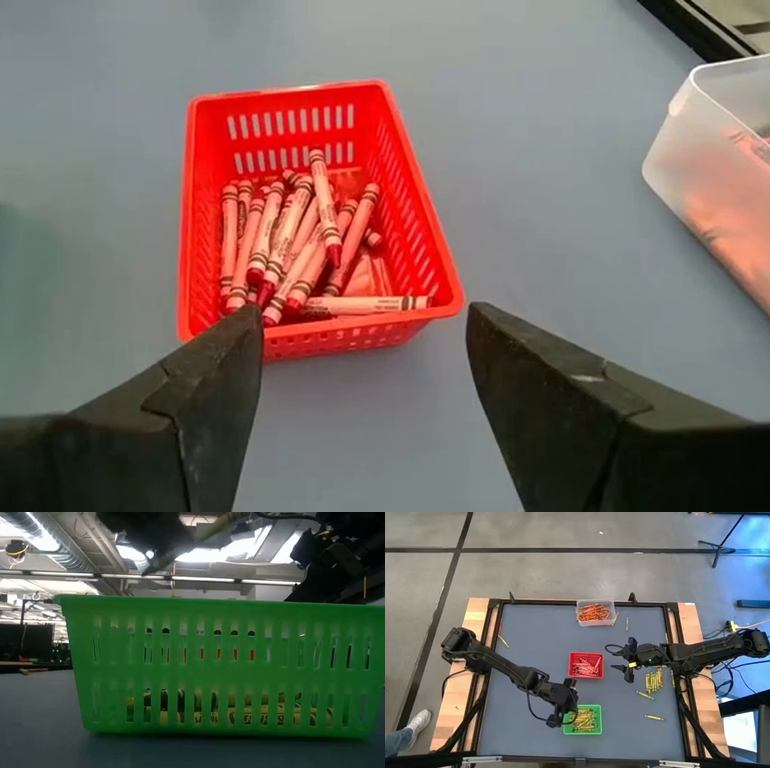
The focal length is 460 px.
how far left-right is the red tray at x=405, y=214 relative to the hand
Answer in millimeters. A rough figure will do. Answer in JSON. Count right as positive.
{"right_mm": 31}
Is the red tray at x=405, y=214 still farther away than 250 mm along the line the tool tip is pointing? Answer in JSON.
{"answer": false}
